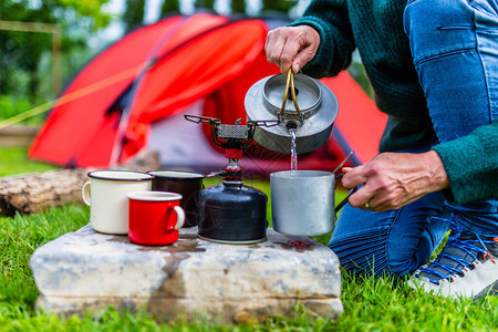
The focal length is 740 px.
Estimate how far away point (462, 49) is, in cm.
107.7
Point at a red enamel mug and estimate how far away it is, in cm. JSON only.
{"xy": [154, 217], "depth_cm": 102.1}
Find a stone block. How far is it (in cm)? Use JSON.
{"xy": [187, 276], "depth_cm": 98.7}
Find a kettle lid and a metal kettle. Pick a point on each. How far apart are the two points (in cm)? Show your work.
Kettle lid: pixel (301, 94), depth ≈ 117.3 cm
Metal kettle: pixel (292, 112), depth ≈ 112.9 cm
Gap across the image ≈ 3.6 cm
Depth gap = 117.3 - 112.9 = 4.4 cm
Straight-line distance = √(gap across the image² + depth gap²) = √(3.6² + 4.4²) = 5.7 cm
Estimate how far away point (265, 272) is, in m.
0.995
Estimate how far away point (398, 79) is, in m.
1.279
